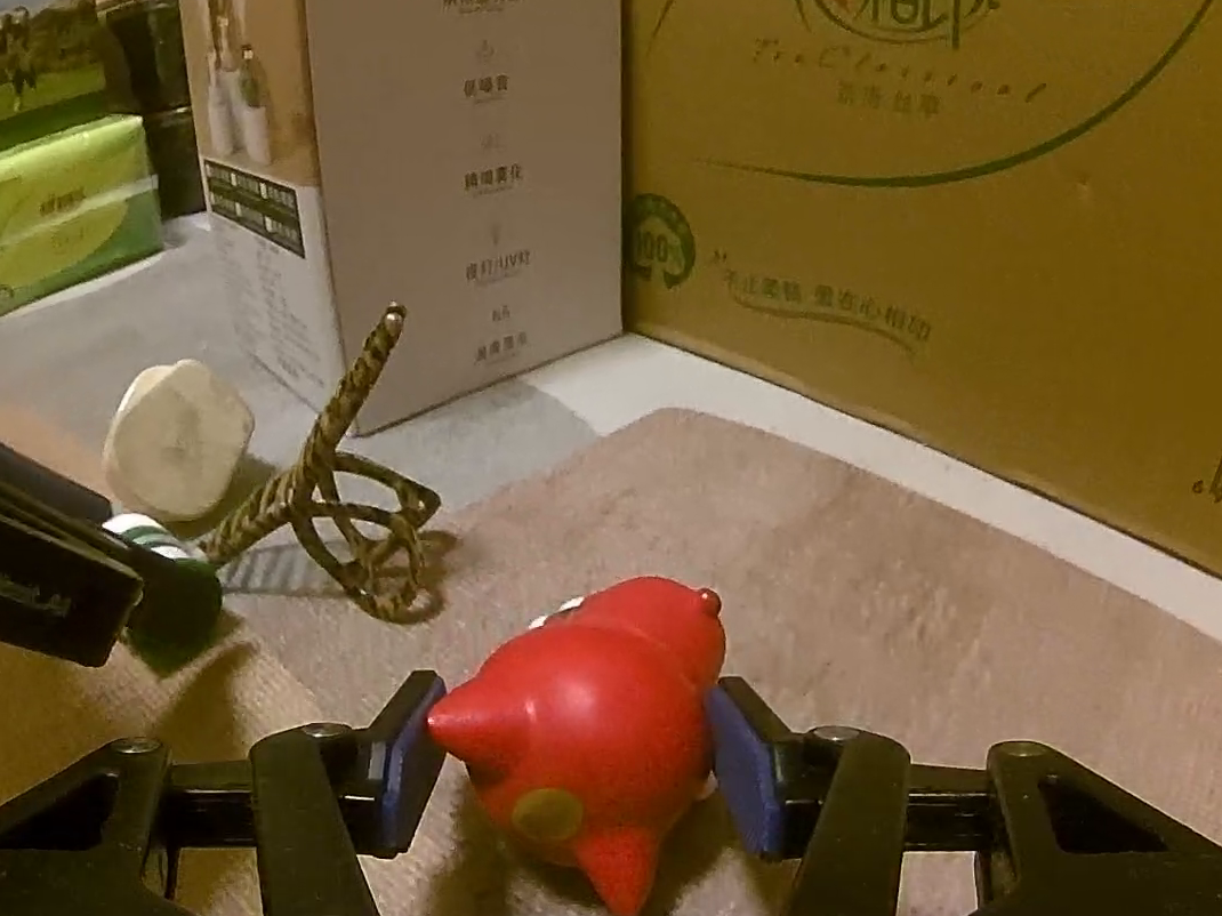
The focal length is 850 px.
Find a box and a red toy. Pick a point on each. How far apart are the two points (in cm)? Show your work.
Box: at (406, 119), depth ≈ 25.7 cm
Red toy: at (583, 744), depth ≈ 11.9 cm
Difference across the image ≈ 16.7 cm
Depth difference = 25.7 - 11.9 = 13.8 cm
Straight-line distance = √(difference across the image² + depth difference²) = √(16.7² + 13.8²) = 21.7 cm
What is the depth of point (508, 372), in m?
0.33
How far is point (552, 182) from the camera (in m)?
0.31
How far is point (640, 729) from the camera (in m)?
0.12
